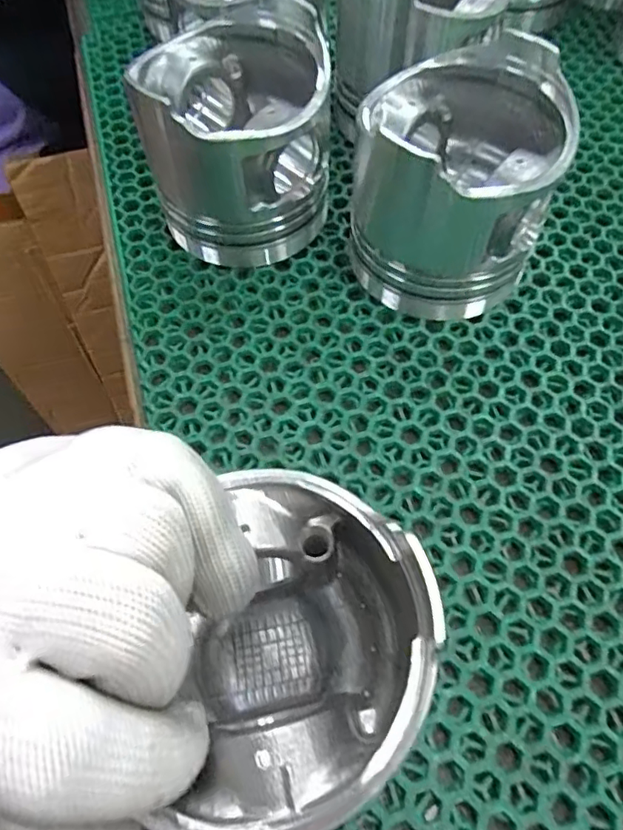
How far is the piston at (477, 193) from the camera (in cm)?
26.3
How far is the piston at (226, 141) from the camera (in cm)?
28.4
